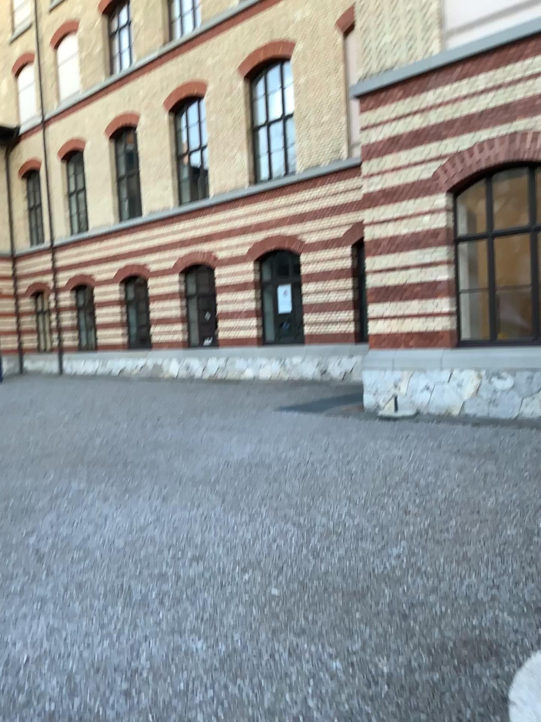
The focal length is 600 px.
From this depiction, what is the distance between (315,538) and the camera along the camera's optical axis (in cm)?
422

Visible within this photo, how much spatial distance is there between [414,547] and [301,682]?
1591mm

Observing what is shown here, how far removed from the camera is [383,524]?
14.4 feet

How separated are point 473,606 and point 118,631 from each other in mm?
1848

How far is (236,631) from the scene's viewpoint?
3.03 metres

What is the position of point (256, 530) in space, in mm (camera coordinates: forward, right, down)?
(4441, -96, 1312)

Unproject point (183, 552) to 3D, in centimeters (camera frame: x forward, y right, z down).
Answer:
(409, -59, 136)

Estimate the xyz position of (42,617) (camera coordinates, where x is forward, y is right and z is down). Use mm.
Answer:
(3299, -1250, 1455)

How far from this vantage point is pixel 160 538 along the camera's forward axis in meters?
4.37

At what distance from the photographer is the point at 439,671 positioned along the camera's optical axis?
259cm

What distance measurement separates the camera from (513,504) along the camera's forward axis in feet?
14.8

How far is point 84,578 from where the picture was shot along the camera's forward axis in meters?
3.76

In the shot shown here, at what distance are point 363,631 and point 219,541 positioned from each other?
1.54 meters

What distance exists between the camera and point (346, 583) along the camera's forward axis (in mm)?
3490

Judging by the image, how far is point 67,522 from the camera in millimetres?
4805
